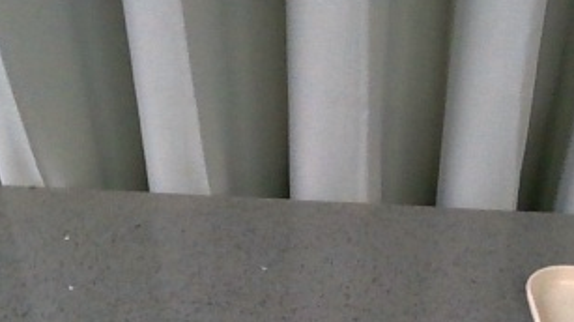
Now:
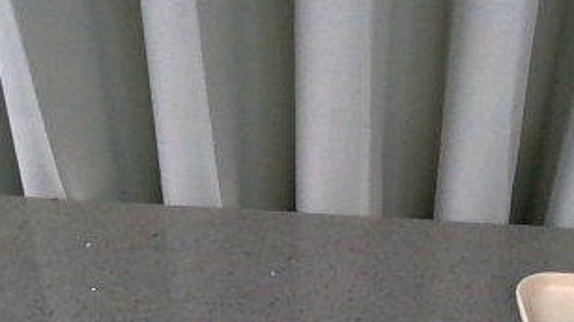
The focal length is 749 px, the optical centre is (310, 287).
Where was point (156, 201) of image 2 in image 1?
[140, 188]
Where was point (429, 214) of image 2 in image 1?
[431, 200]
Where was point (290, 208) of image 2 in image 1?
[283, 194]
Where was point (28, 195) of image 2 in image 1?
[4, 183]
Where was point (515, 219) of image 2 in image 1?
[523, 205]
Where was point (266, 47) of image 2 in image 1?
[255, 23]
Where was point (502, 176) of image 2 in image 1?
[509, 161]
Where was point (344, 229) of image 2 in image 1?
[341, 218]
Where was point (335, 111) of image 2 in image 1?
[330, 92]
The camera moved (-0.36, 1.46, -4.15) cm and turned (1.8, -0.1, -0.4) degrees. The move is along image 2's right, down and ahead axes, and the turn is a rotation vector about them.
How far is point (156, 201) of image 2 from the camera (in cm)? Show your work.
Same point in image 1: (140, 188)
Lens distortion: small
Without the rotation = (140, 188) rotated by (-1.8, 0.1, 0.4) degrees = (143, 211)
Parallax in x = 143 - 156 = -13 px
Pixels from centre = 143 - 310 = -167 px
Depth = (focal length * move right - pixels from centre * move ahead) / parallax = (749 * (-0.36) - (-167) * (-4.15)) / (-13) = (-269.64 - 693.05) / (-13) = -962.69 / (-13) = 74.1 cm
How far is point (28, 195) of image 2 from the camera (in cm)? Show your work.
Same point in image 1: (4, 183)
Lens distortion: small
Without the rotation = (4, 183) rotated by (-1.8, 0.1, 0.4) degrees = (7, 205)
Parallax in x = 7 - 28 = -21 px
Pixels from centre = 7 - 310 = -303 px
Depth = (focal length * move right - pixels from centre * move ahead) / parallax = (749 * (-0.36) - (-303) * (-4.15)) / (-21) = (-269.64 - 1257.45) / (-21) = -1527.09 / (-21) = 72.7 cm
